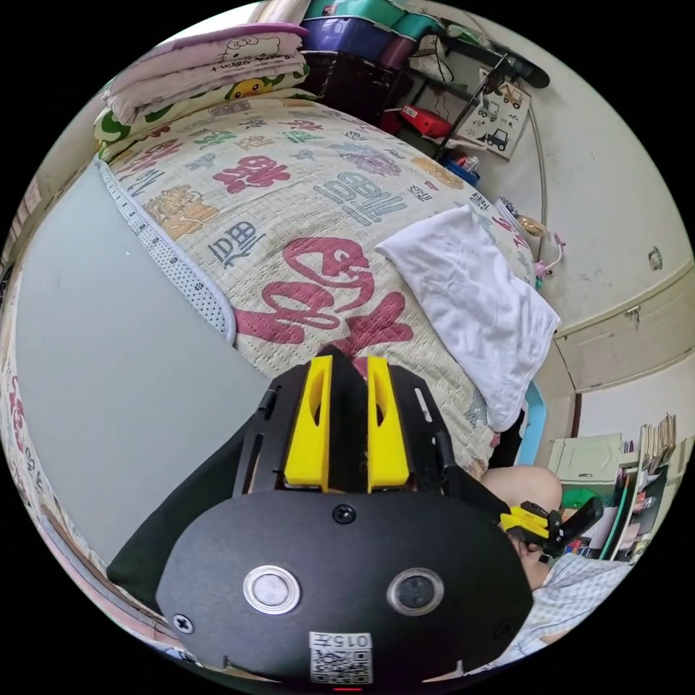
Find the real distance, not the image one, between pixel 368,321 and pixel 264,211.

approx. 263 millimeters

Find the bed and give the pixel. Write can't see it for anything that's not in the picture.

181,268

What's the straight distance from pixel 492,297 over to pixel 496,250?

approx. 211 millimeters

